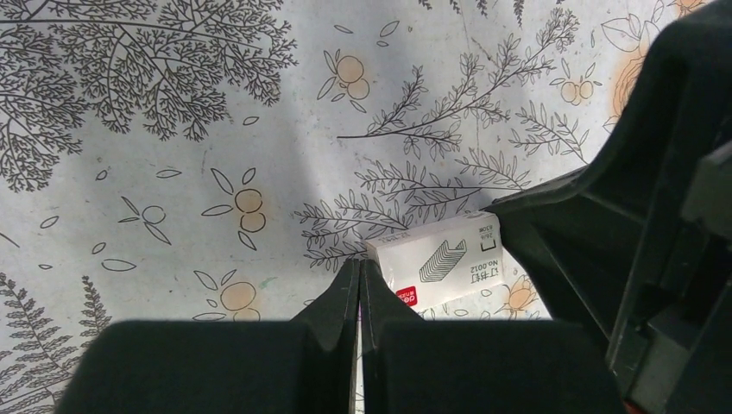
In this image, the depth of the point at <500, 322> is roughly 34 mm.
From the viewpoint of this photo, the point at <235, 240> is 136 mm away.
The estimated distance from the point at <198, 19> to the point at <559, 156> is 161 mm.
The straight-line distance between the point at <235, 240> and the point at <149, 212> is 29 mm.
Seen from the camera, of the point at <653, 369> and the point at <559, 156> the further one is the point at <559, 156>.
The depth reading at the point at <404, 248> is 143 mm.
